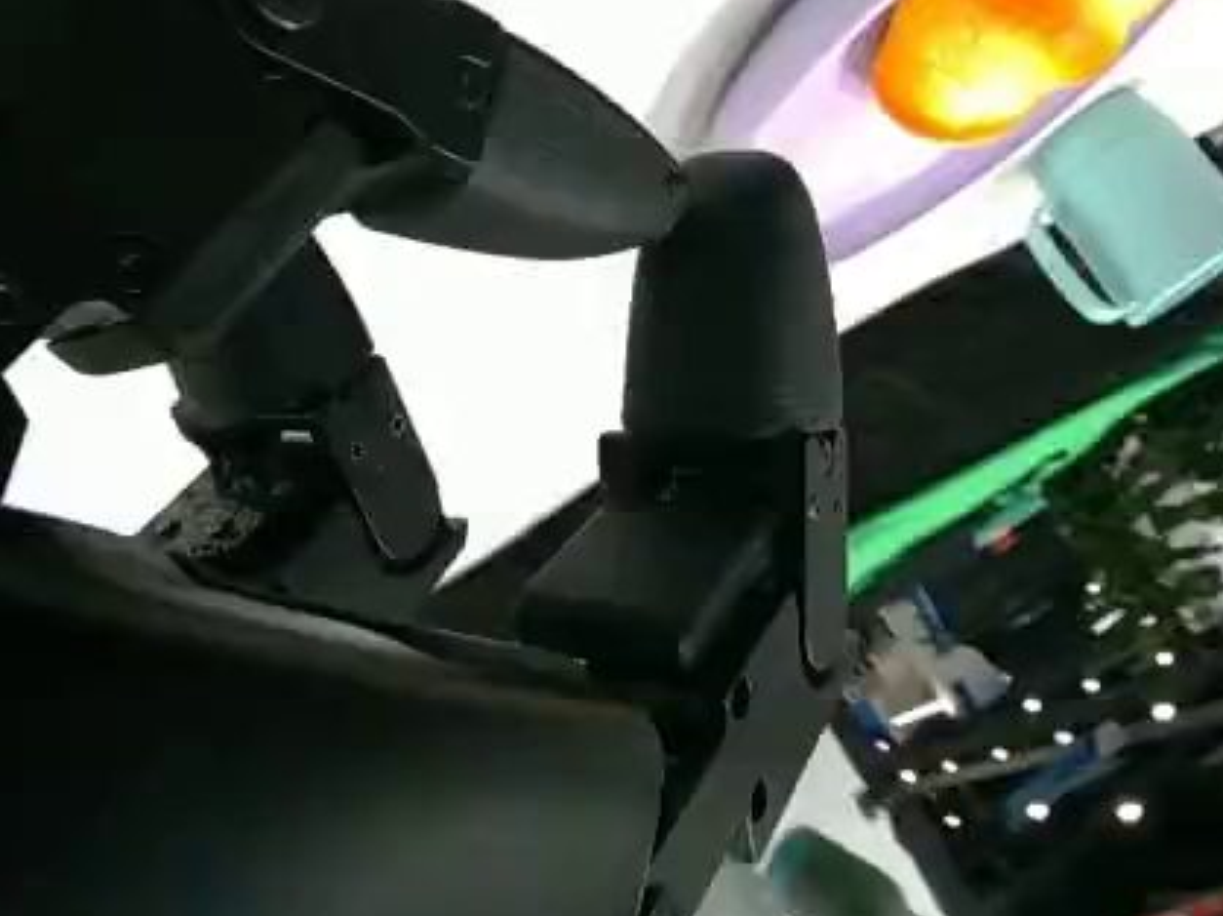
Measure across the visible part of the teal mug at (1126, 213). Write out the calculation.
Physical size ≈ 9.1 cm
Edge pixels: (1050, 283), (1198, 149)
Apparent size = sqrt((1198 - 1050)^2 + (283 - 149)^2) = 200 px
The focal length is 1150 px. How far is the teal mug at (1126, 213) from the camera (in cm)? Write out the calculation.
Depth = focal length * physical size / apparent size = 1150 * 9.1 / 200 = 52.3 cm
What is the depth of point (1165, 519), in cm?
408.7
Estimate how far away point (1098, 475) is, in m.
4.126
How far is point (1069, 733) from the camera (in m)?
4.545
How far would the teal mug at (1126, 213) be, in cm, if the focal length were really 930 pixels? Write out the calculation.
Depth = focal length * physical size / apparent size = 930 * 9.1 / 200 = 42.3 cm
